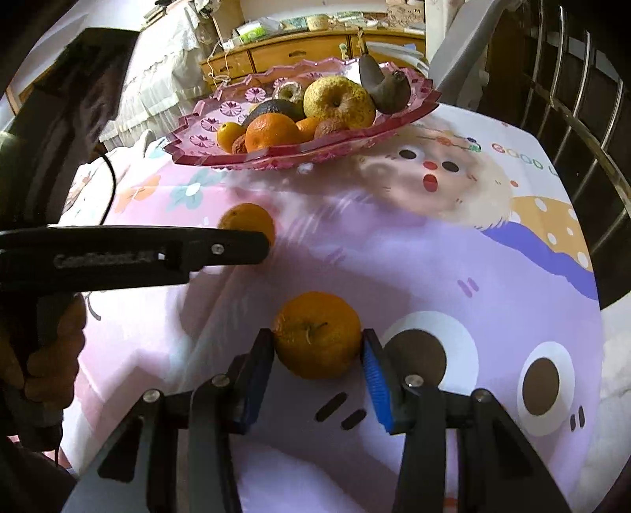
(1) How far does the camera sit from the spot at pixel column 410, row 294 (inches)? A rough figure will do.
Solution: 6 in
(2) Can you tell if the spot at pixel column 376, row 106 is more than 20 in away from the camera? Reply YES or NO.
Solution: NO
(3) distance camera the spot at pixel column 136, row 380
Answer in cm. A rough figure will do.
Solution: 14 cm
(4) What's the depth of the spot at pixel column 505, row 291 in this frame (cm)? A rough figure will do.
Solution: 13 cm
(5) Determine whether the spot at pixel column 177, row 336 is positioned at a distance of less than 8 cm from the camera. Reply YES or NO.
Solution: NO
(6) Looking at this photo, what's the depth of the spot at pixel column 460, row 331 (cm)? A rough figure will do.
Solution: 13 cm
